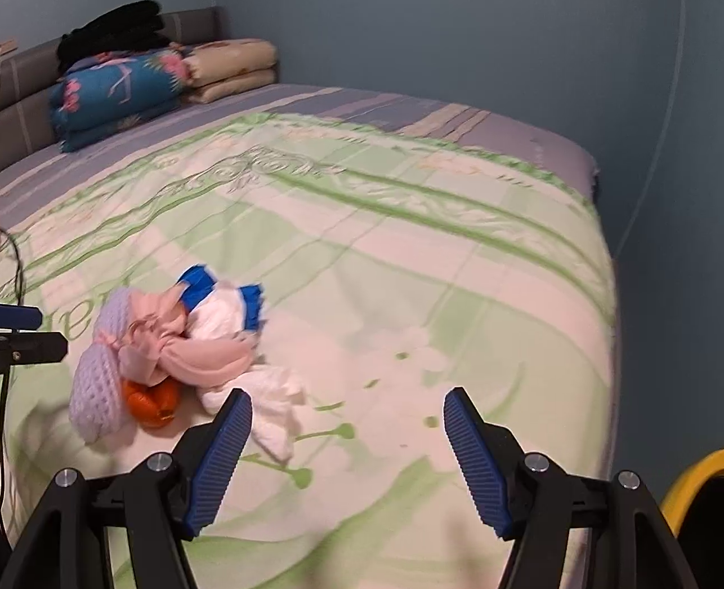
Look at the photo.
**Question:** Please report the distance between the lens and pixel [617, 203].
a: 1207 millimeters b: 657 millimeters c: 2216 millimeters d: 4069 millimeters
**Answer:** a

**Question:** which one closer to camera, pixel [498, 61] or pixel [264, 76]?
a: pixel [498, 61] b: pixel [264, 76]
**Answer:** a

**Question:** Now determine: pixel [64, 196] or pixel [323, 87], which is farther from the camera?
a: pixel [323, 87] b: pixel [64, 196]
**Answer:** a

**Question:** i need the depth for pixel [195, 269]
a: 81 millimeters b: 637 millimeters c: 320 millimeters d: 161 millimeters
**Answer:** c

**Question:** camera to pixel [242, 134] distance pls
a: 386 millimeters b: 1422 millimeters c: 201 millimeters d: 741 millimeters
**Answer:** d

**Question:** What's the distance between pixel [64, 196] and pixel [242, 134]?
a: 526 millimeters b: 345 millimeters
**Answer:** a

